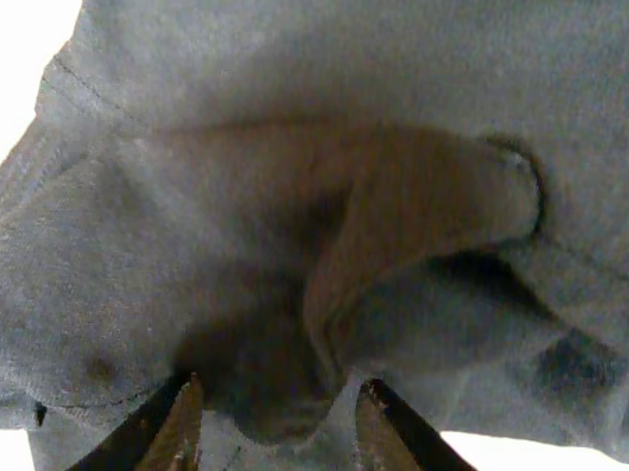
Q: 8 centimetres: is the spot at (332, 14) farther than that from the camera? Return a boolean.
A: true
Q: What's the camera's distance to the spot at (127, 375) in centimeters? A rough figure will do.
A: 12 centimetres
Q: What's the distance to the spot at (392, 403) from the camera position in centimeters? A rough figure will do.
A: 8 centimetres
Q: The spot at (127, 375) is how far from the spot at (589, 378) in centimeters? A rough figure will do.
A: 11 centimetres
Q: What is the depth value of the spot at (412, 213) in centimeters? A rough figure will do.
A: 10 centimetres
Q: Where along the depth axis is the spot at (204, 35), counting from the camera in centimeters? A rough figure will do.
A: 12 centimetres
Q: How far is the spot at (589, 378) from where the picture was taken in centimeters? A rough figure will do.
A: 11 centimetres
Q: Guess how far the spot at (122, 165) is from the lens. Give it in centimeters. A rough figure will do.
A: 12 centimetres
